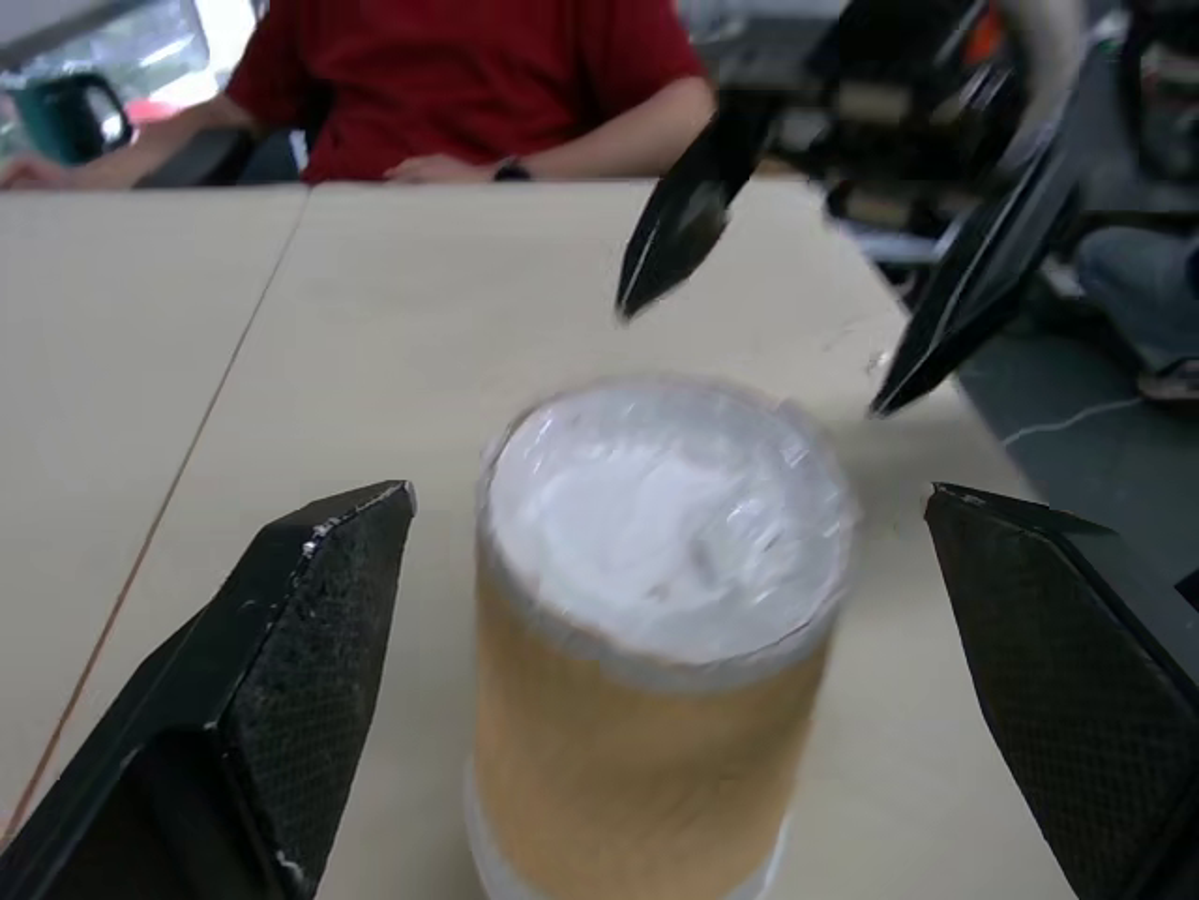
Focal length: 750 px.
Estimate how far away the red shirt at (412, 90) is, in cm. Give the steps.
Actual size ~ 51.2 cm
Edges: (227, 90), (658, 90)
Size in the image = 658 - 227 = 431 px
Distance = focal length * actual size / size in the image = 750 * 51.2 / 431 = 89.1 cm
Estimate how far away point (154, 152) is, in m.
0.86
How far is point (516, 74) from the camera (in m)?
0.82
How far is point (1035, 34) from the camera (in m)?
0.17
